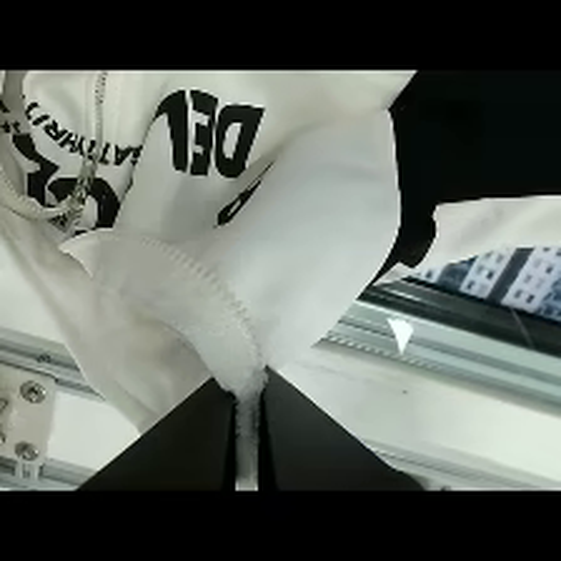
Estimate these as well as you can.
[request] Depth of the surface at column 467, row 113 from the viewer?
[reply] 33.5 centimetres.
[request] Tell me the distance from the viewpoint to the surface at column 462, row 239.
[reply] 37.6 centimetres.
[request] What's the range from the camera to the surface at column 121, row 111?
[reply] 33.5 centimetres.
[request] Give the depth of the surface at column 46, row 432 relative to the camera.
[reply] 51.3 centimetres.
